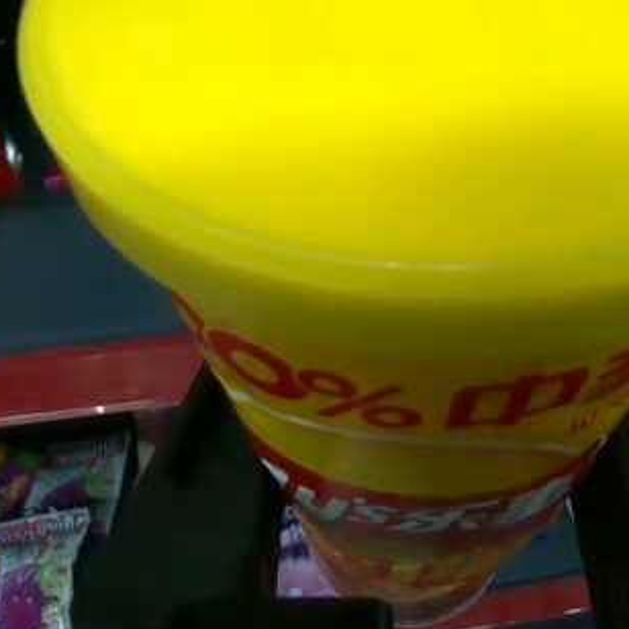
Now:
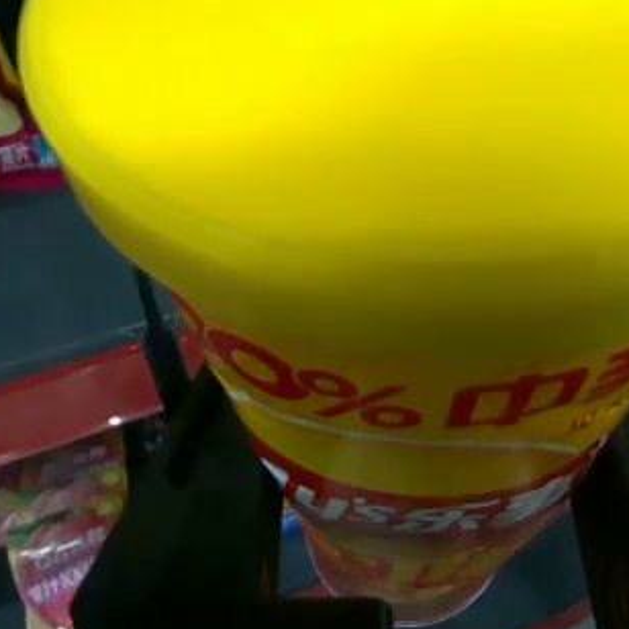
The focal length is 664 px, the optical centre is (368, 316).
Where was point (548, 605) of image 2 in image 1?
out of view
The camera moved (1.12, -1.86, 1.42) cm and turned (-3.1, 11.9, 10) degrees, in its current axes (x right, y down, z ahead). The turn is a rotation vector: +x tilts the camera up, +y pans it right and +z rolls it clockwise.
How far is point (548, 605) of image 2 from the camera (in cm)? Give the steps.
Same point in image 1: out of view, so can't triangulate
Depth ~ 104.5 cm
